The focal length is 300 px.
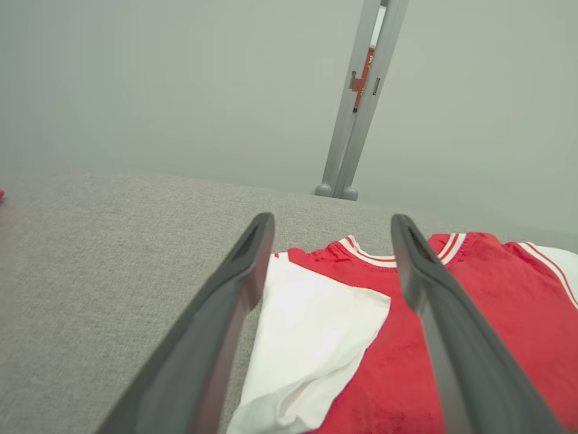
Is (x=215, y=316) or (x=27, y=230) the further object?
(x=27, y=230)

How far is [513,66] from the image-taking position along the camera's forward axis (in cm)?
56.6

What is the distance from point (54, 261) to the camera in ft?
0.796

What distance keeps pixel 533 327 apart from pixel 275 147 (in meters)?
0.564

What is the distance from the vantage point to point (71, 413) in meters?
0.161

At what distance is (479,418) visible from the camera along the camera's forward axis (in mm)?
48

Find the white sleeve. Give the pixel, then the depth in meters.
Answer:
[305, 337], 0.193 meters

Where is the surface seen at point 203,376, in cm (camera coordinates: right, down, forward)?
(-1.7, 3.2, 6.2)

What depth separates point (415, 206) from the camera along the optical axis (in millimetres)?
759

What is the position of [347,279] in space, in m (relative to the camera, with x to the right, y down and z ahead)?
(0.050, 0.053, 0.248)

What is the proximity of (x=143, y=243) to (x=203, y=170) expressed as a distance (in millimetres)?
454

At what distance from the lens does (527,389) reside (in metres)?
0.049

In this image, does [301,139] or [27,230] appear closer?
[27,230]

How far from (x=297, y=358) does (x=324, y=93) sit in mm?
549

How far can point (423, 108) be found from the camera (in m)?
0.619

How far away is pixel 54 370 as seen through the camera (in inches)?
6.99

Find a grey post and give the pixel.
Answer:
(368, 111)

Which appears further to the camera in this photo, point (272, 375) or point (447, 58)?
point (447, 58)

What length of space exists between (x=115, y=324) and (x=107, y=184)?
0.664 ft
